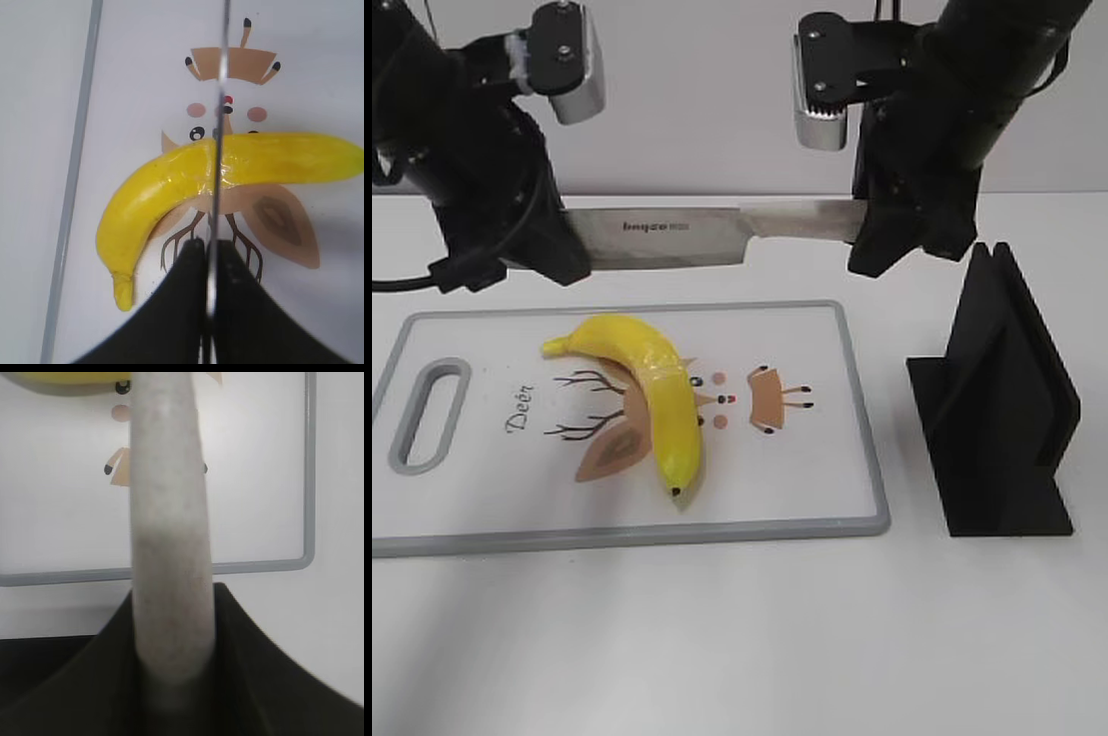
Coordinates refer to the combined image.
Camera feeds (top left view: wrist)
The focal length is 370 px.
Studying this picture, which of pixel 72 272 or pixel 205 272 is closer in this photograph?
pixel 205 272

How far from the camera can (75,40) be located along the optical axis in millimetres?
284

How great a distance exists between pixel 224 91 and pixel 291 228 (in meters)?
0.10

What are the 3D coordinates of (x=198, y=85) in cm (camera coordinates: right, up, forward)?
(1.2, 6.9, 26.3)

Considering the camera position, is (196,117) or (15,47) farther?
(15,47)

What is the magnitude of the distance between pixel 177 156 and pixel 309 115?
0.10 m

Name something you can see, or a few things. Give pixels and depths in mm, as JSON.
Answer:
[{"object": "banana", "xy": [276, 162], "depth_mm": 220}]

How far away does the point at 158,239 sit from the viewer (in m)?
0.26

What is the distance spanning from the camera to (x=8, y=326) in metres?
0.28

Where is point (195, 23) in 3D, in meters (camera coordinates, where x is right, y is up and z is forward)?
(0.010, 0.115, 0.268)

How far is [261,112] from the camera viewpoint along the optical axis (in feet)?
0.84

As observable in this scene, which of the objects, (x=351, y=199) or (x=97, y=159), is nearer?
(x=351, y=199)

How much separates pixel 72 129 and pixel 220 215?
0.12 meters

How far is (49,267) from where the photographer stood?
27.2 centimetres

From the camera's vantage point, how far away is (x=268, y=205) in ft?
0.81

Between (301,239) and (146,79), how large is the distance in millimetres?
155

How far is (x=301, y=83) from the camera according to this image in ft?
0.83

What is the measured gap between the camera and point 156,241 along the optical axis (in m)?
0.26
